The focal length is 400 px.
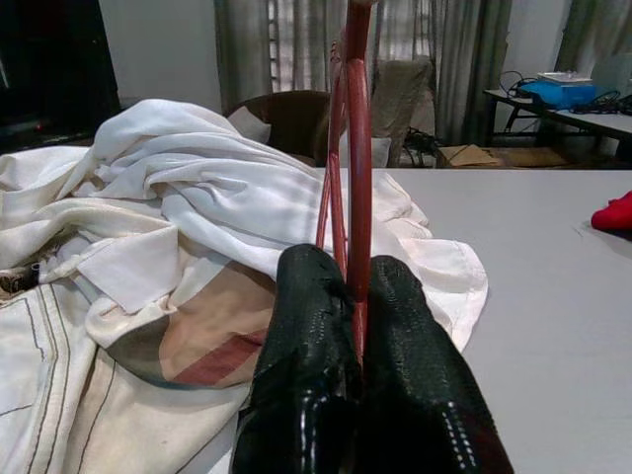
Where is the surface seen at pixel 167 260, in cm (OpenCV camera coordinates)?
(-10.3, 1.8, 27.4)

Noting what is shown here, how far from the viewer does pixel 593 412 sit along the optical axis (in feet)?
0.771

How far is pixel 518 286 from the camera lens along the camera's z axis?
0.359m

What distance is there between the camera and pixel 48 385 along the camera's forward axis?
195mm

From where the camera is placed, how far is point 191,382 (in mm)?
220

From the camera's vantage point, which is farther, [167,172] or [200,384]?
[167,172]

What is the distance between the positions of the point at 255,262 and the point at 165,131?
0.435 feet

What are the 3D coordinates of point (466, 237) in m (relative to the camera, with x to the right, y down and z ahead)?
(0.169, 0.004, 0.456)

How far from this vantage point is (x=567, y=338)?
295 mm

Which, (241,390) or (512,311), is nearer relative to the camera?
(241,390)

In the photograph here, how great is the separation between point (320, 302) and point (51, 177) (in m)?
0.357

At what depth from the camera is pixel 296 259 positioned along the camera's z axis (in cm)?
8.4

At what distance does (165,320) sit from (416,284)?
0.202m

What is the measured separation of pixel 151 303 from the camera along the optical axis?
9.80 inches

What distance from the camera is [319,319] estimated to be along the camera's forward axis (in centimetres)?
6.5

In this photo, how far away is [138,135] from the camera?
0.309 metres

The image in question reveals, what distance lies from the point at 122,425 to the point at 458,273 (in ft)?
0.902

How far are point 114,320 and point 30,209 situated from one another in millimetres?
146

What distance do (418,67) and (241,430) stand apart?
4.607 ft

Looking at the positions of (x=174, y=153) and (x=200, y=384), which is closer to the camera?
(x=200, y=384)

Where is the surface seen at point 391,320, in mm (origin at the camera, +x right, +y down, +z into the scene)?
(13, 15, 70)
